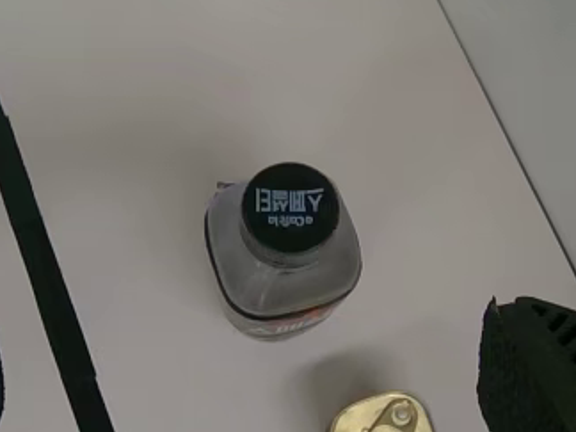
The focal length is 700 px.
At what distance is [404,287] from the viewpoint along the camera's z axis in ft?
1.432

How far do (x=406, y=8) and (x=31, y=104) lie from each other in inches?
10.30

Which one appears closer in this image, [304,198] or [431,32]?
[304,198]

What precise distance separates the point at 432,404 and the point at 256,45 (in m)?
0.262

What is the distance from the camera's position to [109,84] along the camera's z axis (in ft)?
1.530

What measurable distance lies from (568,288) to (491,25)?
0.574ft

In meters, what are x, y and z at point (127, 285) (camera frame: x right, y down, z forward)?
(-0.098, 0.043, 0.426)

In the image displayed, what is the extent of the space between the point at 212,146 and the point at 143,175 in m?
0.048

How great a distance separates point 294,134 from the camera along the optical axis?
1.522ft

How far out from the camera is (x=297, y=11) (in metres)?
0.492

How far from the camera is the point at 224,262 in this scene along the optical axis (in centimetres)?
30.7

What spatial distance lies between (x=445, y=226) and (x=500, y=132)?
7.9 centimetres

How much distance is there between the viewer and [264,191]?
10.88 inches

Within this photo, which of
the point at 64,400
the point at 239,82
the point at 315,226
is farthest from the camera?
the point at 239,82

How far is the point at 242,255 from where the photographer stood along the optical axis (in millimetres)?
295

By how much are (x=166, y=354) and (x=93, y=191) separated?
0.114 metres

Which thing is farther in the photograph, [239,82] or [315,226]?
[239,82]

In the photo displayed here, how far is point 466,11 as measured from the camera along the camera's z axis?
47.6 cm

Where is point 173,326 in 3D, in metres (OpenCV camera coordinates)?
(-0.069, 0.067, 0.420)

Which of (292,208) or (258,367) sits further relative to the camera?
(258,367)

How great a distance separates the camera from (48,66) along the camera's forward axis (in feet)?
1.534

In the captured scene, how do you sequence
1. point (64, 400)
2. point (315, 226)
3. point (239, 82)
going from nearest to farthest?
point (315, 226) → point (64, 400) → point (239, 82)

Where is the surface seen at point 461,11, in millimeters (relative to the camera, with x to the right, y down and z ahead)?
(116, -137, 481)
